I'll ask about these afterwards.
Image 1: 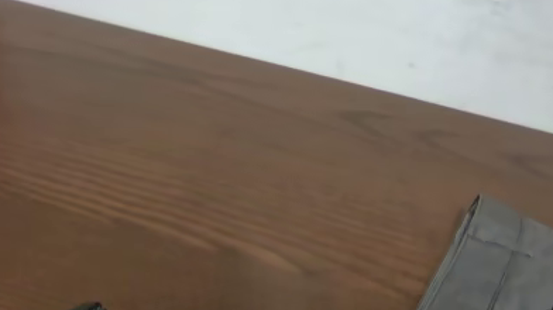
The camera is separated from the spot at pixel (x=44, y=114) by 43.5 cm.
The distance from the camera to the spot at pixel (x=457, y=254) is 34.7 cm.
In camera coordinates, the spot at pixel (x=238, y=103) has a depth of 50.7 cm.
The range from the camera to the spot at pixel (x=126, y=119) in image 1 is 44.7 cm.
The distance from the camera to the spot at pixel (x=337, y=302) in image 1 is 29.6 cm.
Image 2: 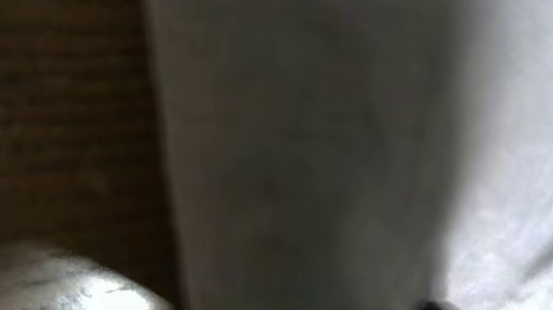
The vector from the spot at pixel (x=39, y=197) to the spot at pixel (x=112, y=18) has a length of 2.7 cm.
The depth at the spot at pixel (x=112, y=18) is 6.5 cm.
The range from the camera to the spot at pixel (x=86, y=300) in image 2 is 7.6 cm.
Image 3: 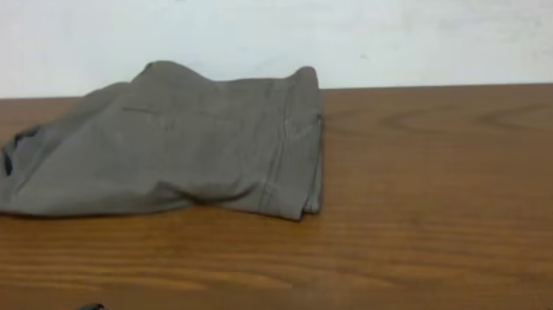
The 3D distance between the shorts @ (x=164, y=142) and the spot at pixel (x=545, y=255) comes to 34.6 cm.
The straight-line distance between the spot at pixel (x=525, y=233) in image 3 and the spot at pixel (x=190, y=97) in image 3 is 36.4 cm.
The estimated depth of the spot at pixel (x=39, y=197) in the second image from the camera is 6.8 cm.
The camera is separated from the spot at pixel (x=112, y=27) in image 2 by 6.5 cm.
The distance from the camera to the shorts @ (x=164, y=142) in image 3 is 45.6 cm.
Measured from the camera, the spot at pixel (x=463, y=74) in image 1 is 55.2 cm away.
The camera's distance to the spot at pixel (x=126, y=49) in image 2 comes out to 6.7 cm.
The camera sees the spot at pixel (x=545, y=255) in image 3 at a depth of 31.6 cm.
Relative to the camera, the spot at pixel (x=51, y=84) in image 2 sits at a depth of 6.4 cm.
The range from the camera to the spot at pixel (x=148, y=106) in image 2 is 7.0 cm.
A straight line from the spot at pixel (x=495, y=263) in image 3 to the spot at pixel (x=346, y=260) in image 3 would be 10.9 cm long.
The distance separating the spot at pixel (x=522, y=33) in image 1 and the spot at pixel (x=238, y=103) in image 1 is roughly 34.1 cm.
